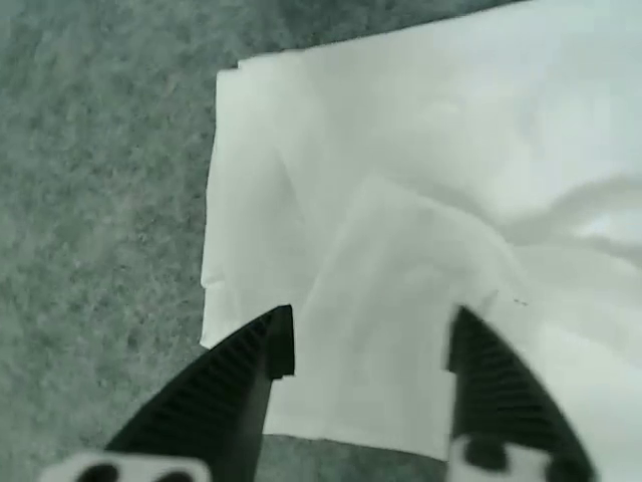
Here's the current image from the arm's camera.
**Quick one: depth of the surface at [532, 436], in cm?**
About 8.0 cm from the camera.

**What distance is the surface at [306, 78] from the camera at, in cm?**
Somewhere near 15.4 cm.

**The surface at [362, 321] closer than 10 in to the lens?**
yes

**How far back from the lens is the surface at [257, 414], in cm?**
10.2 cm.

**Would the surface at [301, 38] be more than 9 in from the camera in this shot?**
no

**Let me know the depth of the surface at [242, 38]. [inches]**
Approximately 6.2 in.

